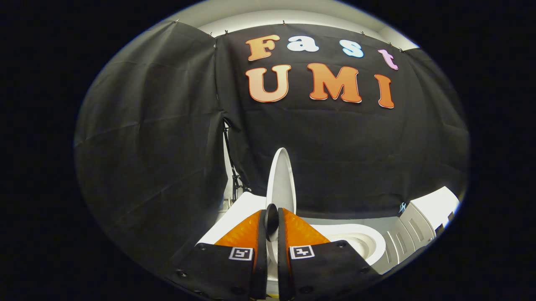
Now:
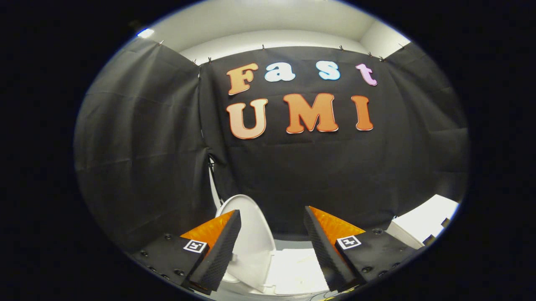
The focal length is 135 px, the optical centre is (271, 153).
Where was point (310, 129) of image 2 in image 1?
[334, 98]
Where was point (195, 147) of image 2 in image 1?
[210, 110]
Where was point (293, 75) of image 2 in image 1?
[316, 47]
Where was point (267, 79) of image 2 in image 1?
[289, 48]
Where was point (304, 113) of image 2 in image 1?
[328, 81]
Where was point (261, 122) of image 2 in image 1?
[283, 86]
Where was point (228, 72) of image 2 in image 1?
[248, 42]
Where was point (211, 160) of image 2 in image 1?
[225, 125]
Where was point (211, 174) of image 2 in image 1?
[225, 139]
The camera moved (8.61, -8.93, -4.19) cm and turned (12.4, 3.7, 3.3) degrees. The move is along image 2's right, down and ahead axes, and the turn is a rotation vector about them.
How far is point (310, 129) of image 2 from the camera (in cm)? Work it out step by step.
Same point in image 1: (334, 98)
Lens distortion: too large to triangulate
Depth ≈ 102.3 cm
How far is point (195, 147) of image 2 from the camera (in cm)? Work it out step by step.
Same point in image 1: (210, 110)
Lens distortion: too large to triangulate
Depth ≈ 106.0 cm
